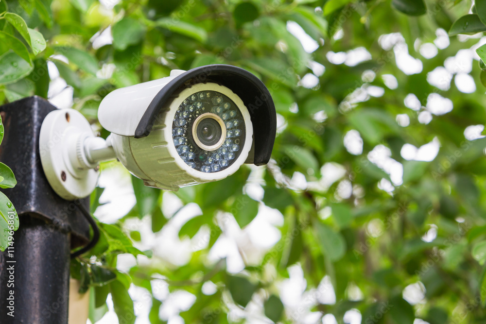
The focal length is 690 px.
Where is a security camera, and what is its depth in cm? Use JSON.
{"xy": [165, 130], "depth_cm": 44.8}
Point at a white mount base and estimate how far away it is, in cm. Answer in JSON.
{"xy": [67, 154], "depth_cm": 51.9}
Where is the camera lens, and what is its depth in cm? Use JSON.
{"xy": [208, 131], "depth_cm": 46.9}
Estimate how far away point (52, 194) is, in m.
0.513
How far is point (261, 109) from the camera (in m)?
0.489
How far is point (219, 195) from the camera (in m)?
0.760
